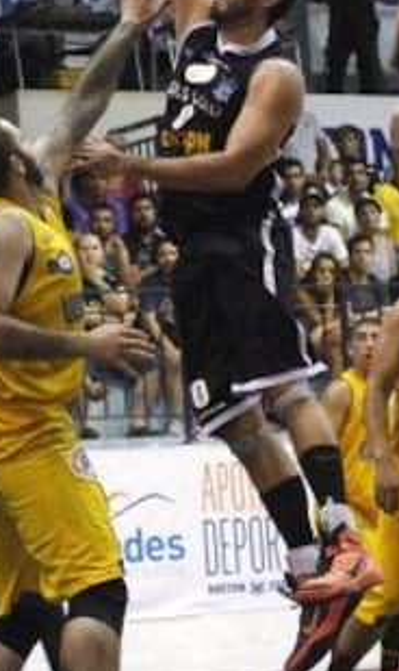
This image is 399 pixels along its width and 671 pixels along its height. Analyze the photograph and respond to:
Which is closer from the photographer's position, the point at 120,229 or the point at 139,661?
the point at 139,661

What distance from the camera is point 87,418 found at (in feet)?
51.8

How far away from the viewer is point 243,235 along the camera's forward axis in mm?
7971

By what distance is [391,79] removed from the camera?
81.3 ft

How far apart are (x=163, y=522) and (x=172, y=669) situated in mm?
943

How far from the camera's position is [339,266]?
706 inches

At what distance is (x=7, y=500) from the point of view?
7.17 m

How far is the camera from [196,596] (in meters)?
15.8

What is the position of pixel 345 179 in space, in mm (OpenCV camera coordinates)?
(1223, -1304, 20220)

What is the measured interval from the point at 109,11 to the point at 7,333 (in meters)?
15.2

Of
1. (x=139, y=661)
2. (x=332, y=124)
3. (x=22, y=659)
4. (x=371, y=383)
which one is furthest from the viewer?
(x=332, y=124)

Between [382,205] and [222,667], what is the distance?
545cm

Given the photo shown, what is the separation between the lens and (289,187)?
18629 mm

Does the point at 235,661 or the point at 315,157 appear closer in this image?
the point at 235,661

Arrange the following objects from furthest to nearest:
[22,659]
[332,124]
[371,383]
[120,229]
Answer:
[332,124]
[120,229]
[371,383]
[22,659]

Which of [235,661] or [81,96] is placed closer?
[81,96]

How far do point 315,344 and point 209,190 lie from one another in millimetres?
8712

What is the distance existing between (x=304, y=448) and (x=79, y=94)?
1.38m

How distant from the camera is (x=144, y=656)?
1562cm

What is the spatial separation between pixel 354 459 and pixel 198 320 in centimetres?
448

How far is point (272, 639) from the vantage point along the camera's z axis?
1600cm

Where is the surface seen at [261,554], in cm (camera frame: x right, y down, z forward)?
(41, 145, 1613)

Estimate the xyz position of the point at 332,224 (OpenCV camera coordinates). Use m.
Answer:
(1.06, -0.88, 19.24)
